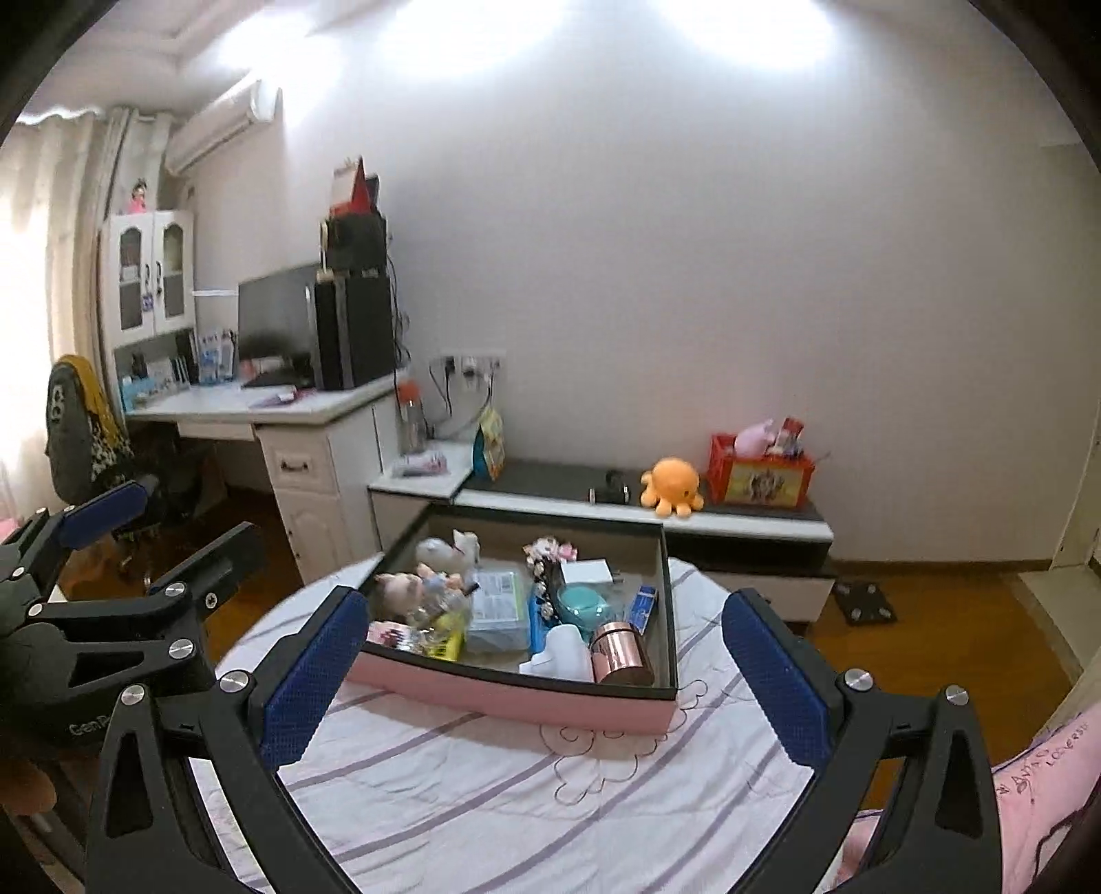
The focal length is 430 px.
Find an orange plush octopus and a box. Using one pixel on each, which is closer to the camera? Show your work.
Orange plush octopus: pixel (671, 482), depth ≈ 117.5 cm
Box: pixel (483, 681), depth ≈ 27.6 cm
Compare the depths: 27.6 < 117.5
Answer: box
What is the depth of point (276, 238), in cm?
140.4
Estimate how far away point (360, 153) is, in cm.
120.7
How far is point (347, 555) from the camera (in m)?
1.241
